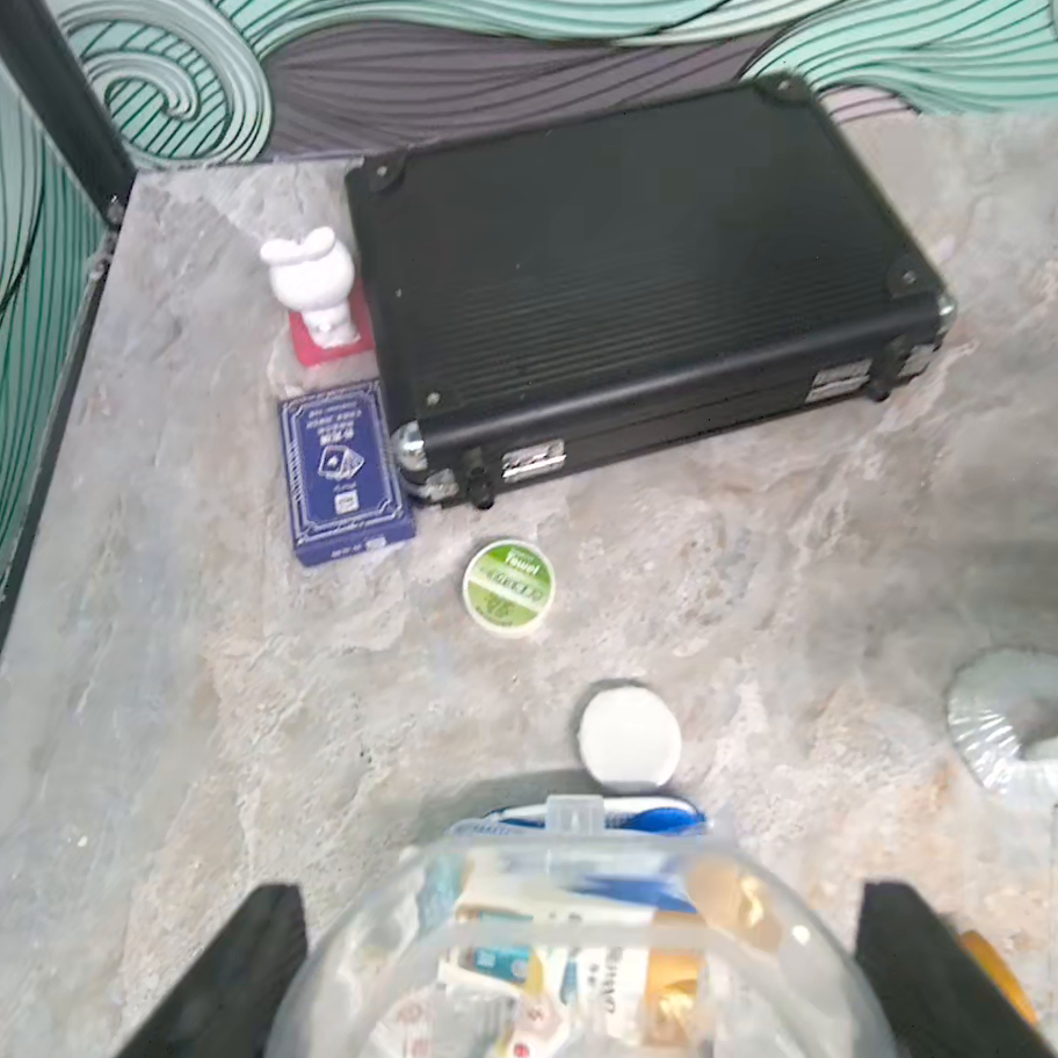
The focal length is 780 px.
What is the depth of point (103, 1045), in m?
0.31
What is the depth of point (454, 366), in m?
0.39
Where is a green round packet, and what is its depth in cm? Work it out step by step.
Pixel: (511, 573)
Opposite edges: (493, 632), (523, 542)
Size in the image = sqrt((523 - 493)^2 + (632 - 542)^2) = 95 px
Physical size ≈ 4.5 cm
Distance from the camera = focal length * physical size / size in the image = 780 * 4.5 / 95 = 36.9 cm
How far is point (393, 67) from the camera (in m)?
0.54
